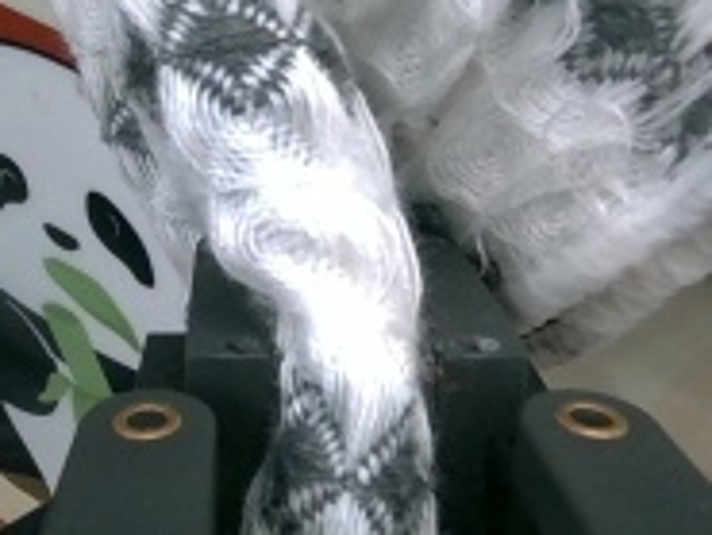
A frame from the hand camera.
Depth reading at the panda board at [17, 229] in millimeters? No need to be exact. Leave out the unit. 162
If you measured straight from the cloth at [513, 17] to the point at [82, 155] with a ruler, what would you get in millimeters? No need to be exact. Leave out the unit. 89
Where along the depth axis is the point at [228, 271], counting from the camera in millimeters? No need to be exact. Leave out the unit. 77
